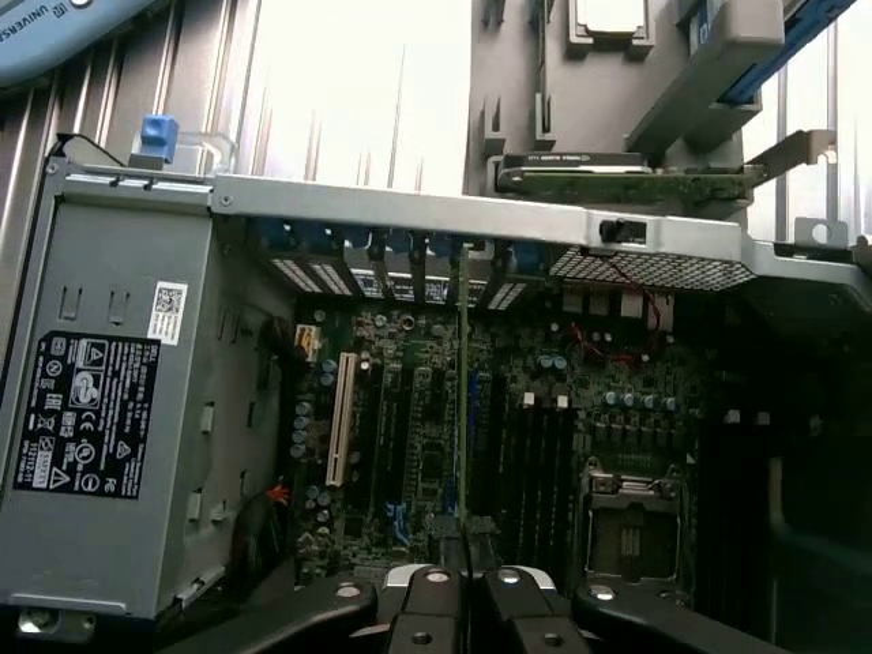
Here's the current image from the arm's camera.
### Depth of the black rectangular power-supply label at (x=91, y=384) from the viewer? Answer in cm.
21.6 cm.

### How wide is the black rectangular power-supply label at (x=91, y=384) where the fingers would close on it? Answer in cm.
5.0 cm.

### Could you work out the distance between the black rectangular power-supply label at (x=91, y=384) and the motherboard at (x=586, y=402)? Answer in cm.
28.5 cm.

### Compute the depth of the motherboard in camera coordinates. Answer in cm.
36.4 cm.

